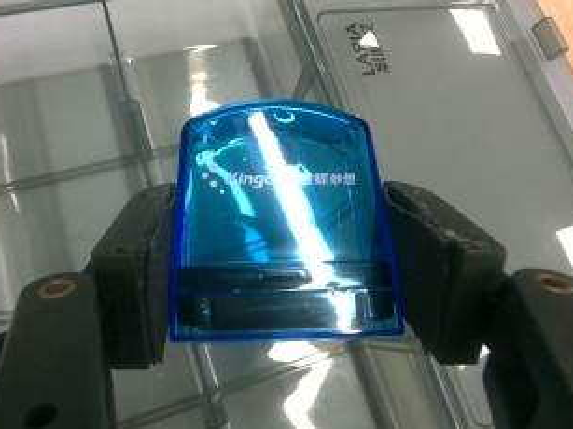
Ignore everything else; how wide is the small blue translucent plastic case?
1.9 inches
